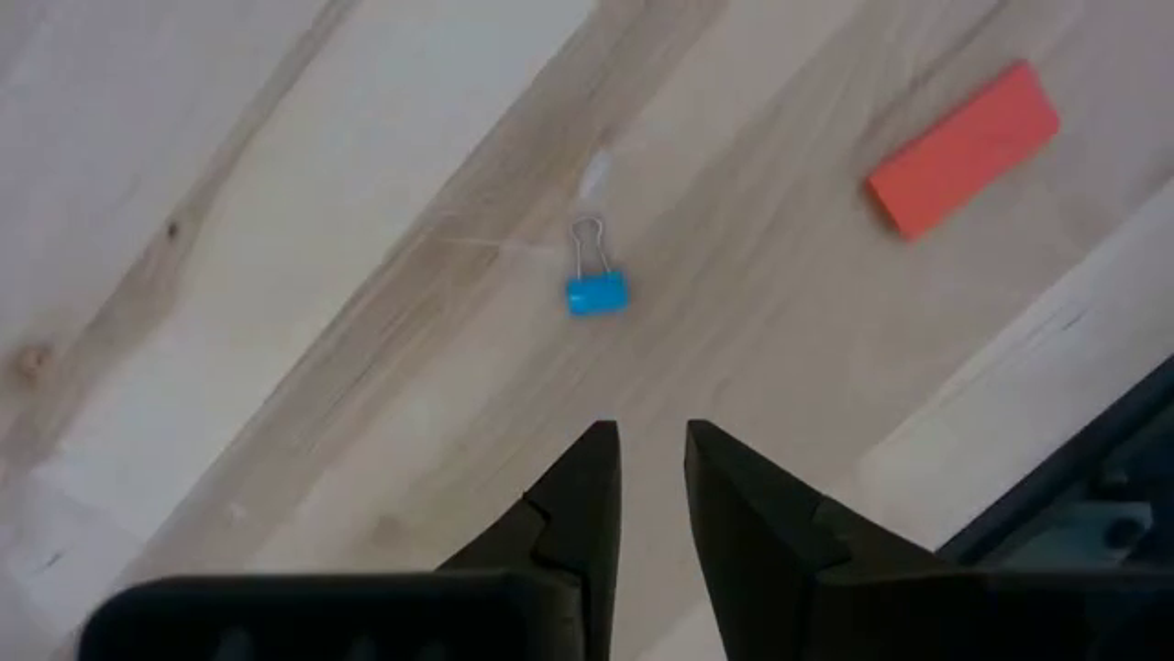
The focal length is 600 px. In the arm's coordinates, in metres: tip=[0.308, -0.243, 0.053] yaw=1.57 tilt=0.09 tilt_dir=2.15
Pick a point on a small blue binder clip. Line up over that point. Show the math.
Small blue binder clip: at (595, 292)
Where the gripper would land: (613, 348)
Gap right in the image ~ -0.006 m
Gap up in the image ~ 0.016 m
Image right, in the arm's axes = (cos(yaw), sin(yaw)) = (cos(1.57), sin(1.57)) = (0.001, 1.000)
Image up, in the arm's axes = (-sin(yaw), cos(yaw)) = (-1.000, 0.001)
Move = gap right * image right + gap up * image up = -0.006 * (0.001, 1.000) + 0.016 * (-1.000, 0.001) = (-0.016, -0.006) m
New position = tip + move = (0.308, -0.243) + (-0.016, -0.006) = (0.292, -0.249) m
Distance to move = sqrt((-0.016)**2 + (-0.006)**2) = 0.017 m
Lined up before moving (within 0.02 m)? 0.017 < 0.02, so yes
